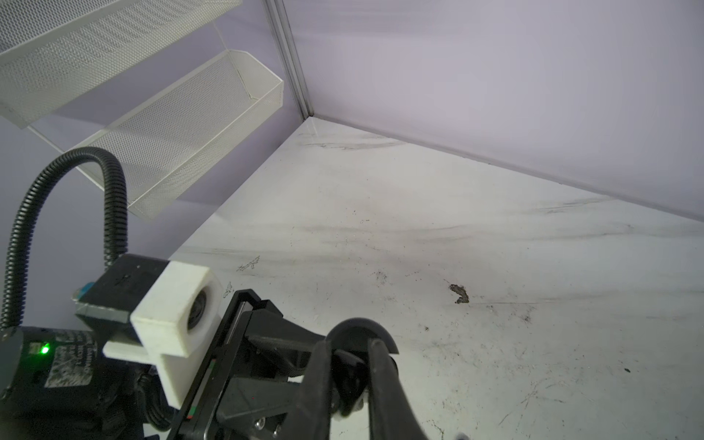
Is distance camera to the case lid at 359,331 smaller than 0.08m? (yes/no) no
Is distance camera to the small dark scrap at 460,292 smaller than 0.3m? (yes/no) no
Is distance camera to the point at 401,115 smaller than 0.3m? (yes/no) no
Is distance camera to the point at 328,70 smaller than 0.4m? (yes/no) no
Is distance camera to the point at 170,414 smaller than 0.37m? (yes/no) yes
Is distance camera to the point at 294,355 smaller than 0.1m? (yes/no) no
